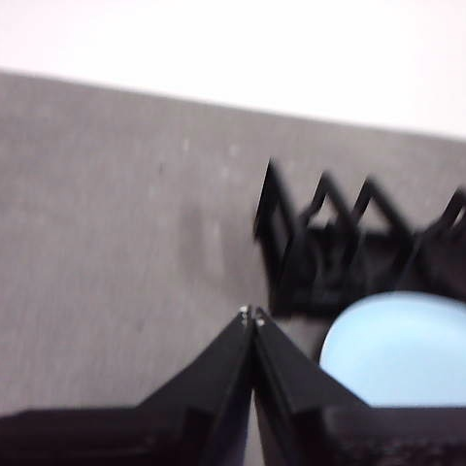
Looking at the image, how far left or right of the fingertips is the light blue plate seen at x=398, y=349? [inches]
=> right by 4.5 inches
For the hand to aim right at the light blue plate seen at x=398, y=349, up or down according to its camera?
=> down
Along the gripper's pointing direction, would the light blue plate seen at x=398, y=349 lie beyond a 10 inches advance?
=> no
